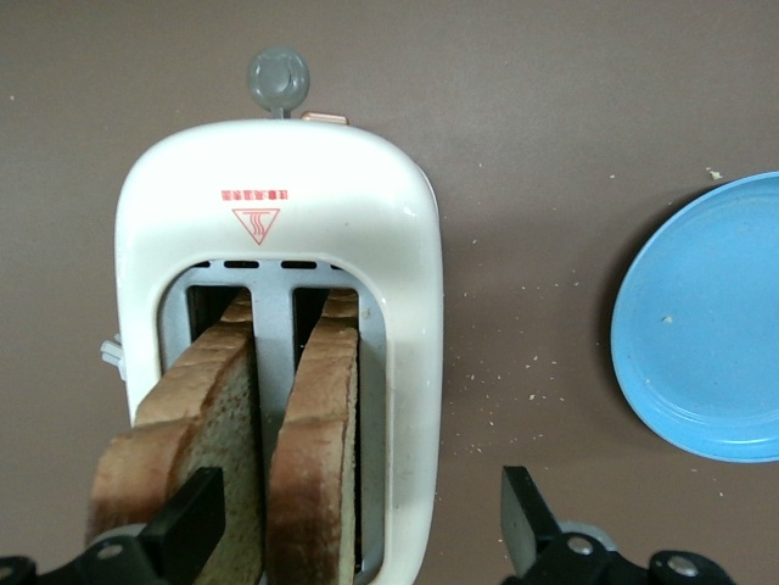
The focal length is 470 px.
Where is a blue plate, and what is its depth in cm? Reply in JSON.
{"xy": [696, 310], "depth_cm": 32.4}
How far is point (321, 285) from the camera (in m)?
0.179
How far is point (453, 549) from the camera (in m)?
0.385
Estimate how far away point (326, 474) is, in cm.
12.0
